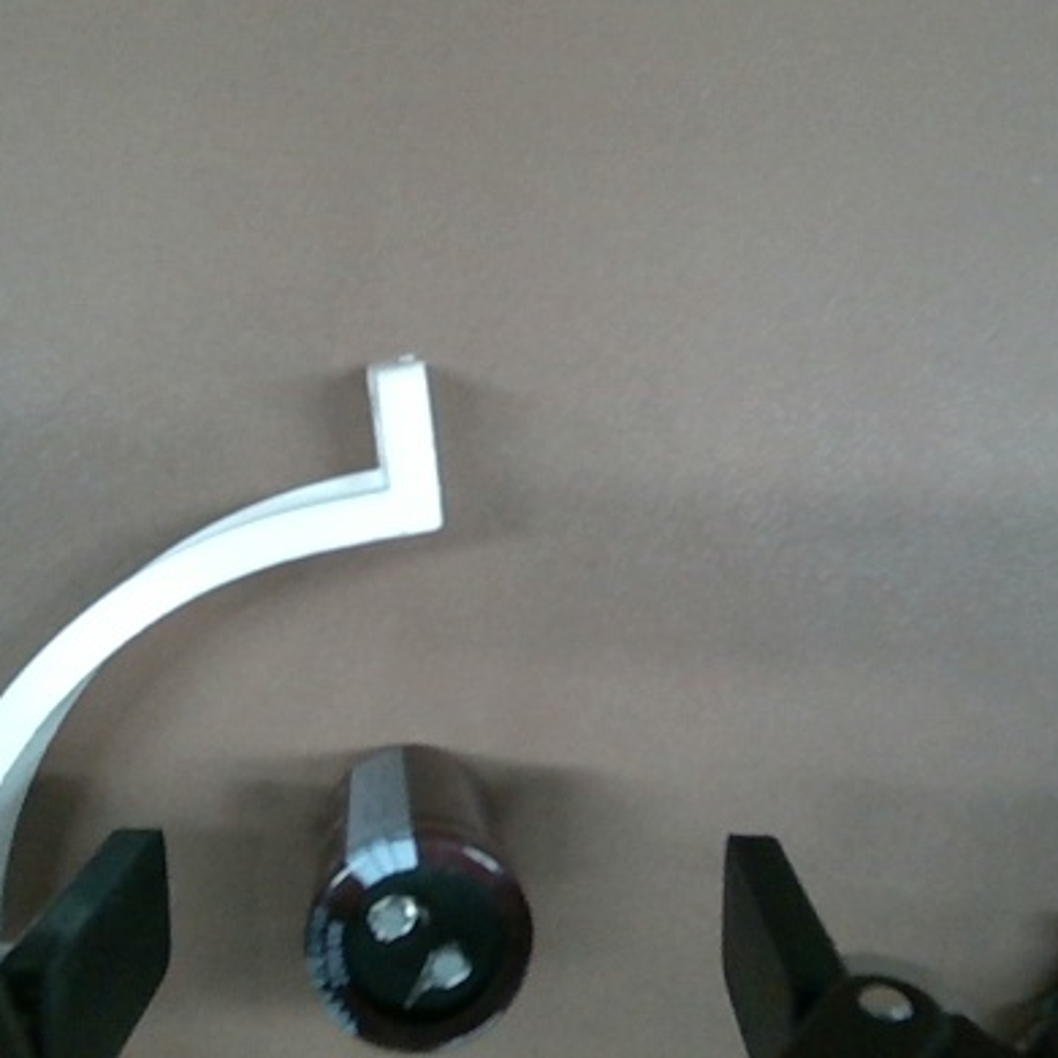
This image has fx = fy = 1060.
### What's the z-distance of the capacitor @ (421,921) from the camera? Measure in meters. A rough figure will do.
0.14 meters.

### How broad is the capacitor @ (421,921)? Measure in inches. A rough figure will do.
1 inch.

